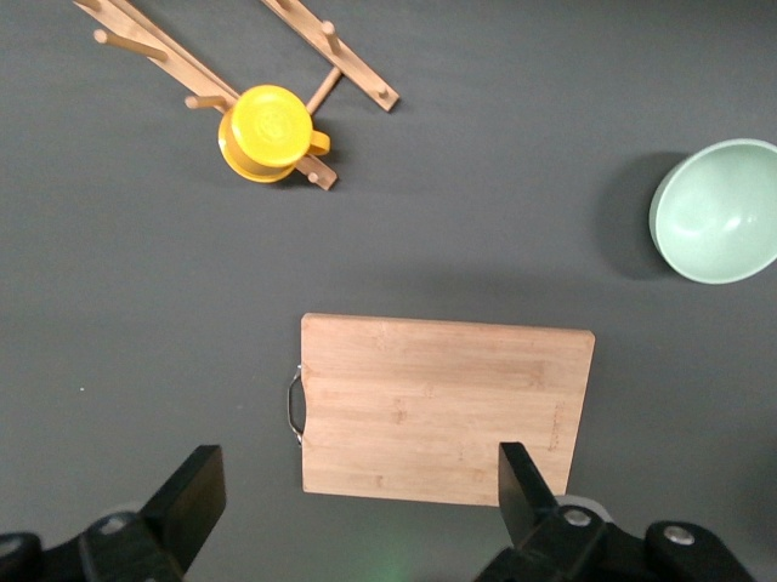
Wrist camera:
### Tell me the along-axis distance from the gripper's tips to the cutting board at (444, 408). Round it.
38 cm along the approach axis.

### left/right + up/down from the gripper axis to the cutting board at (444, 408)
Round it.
The alignment correction needed for the cutting board at (444, 408) in the gripper's own frame is 7 cm right and 10 cm down.

